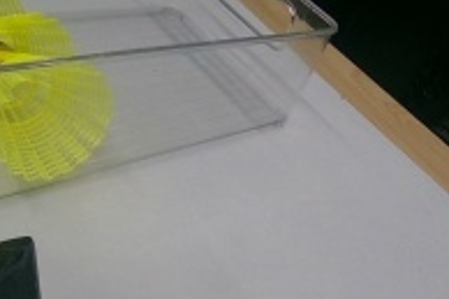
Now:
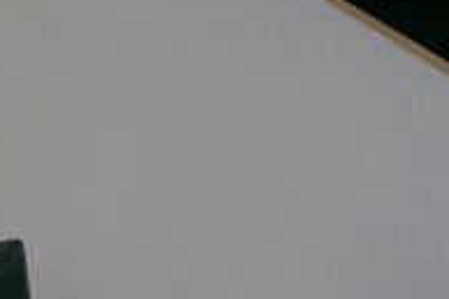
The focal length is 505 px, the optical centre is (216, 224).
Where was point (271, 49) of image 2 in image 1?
out of view
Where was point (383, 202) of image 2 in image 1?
out of view
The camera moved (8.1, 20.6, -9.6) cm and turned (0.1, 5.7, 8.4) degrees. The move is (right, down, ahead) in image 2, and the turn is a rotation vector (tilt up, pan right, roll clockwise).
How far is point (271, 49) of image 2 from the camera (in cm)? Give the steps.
Same point in image 1: out of view, so can't triangulate
Depth: about 35.7 cm
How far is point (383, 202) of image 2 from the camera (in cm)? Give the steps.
Same point in image 1: out of view, so can't triangulate
Depth: about 26.4 cm
